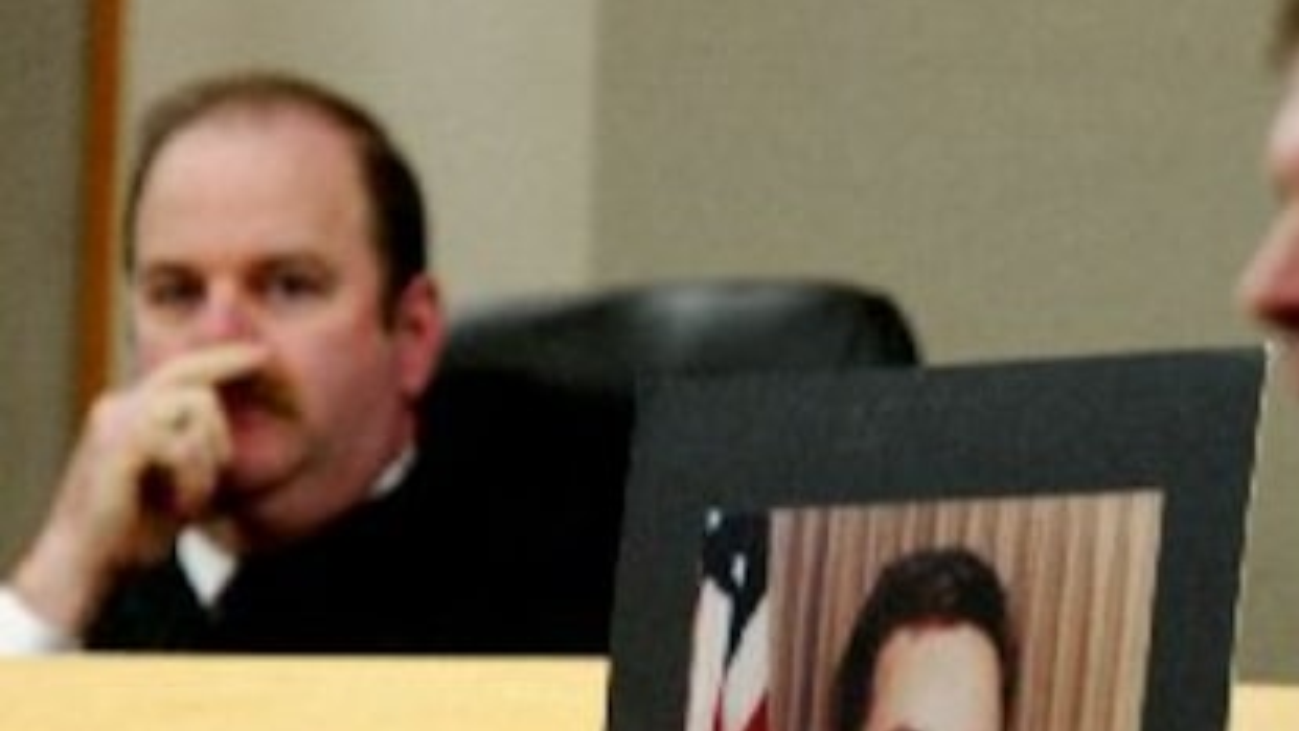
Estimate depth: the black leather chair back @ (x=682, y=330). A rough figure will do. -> 446 centimeters
